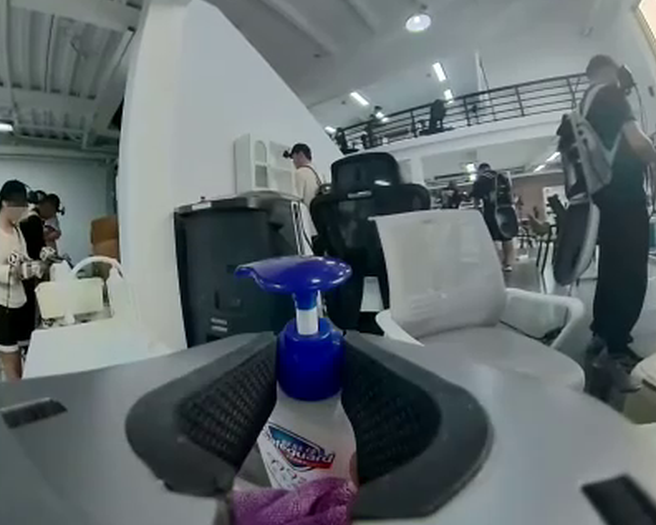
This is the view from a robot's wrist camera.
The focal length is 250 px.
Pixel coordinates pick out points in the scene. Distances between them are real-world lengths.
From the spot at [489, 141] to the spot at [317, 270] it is 6087 millimetres.
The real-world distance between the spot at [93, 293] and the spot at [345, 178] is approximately 1385 millimetres.
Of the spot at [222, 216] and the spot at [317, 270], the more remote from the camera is the spot at [222, 216].
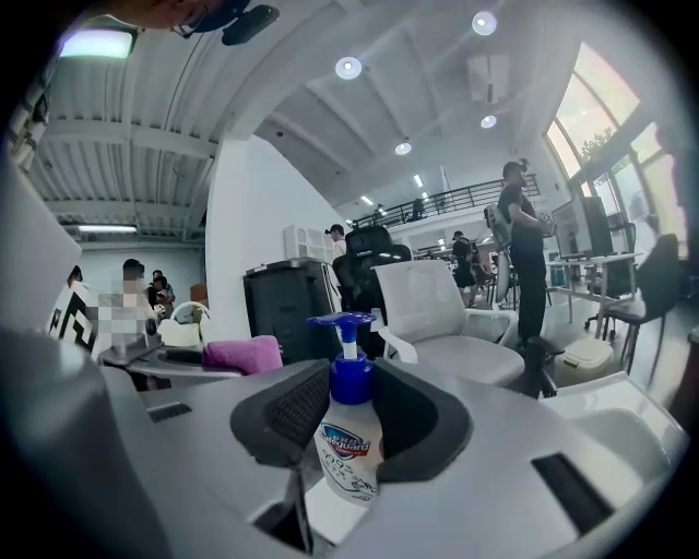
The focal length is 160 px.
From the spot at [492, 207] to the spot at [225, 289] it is 2199 millimetres.
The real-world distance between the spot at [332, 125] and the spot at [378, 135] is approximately 1619 millimetres.
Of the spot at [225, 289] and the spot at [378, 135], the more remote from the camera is the spot at [378, 135].
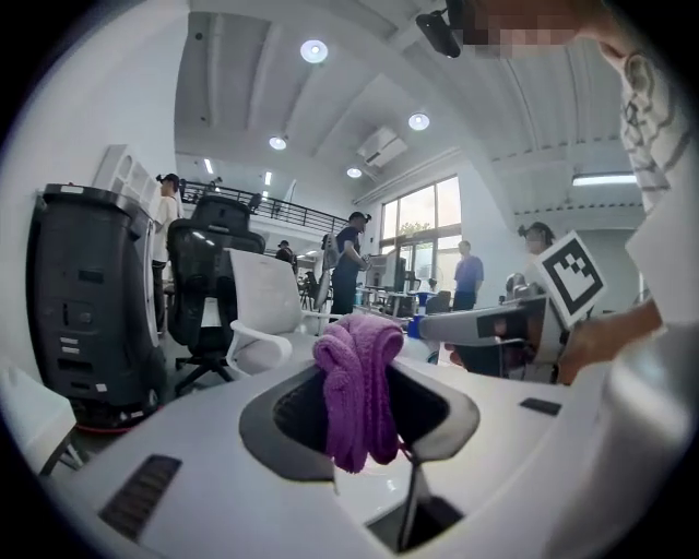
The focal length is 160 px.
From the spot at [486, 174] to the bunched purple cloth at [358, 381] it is 2691 millimetres.
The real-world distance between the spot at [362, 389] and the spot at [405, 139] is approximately 6008 millimetres.
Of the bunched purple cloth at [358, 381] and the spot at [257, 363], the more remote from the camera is the spot at [257, 363].
